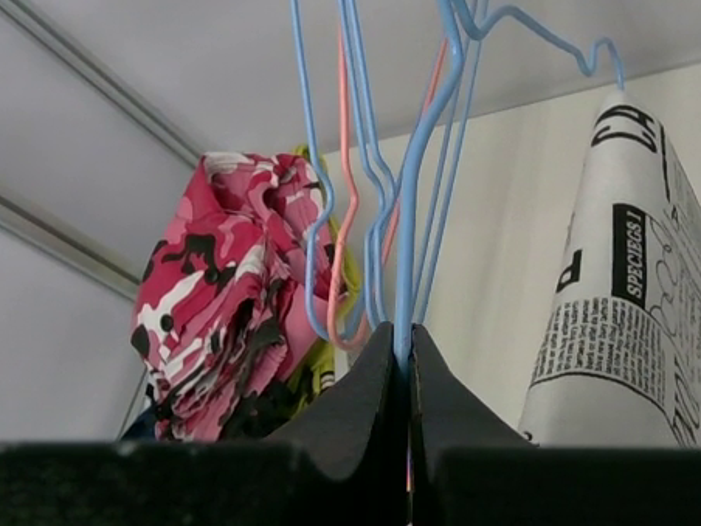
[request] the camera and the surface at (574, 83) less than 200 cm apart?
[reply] Yes
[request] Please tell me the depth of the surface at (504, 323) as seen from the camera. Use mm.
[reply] Its depth is about 602 mm.
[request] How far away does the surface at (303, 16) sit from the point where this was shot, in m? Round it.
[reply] Approximately 0.76 m.
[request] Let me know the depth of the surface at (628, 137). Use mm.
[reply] Estimated at 301 mm.
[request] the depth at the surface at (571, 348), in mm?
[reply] Maybe 222 mm.
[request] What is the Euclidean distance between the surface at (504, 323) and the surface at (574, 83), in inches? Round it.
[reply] They're about 13 in apart.
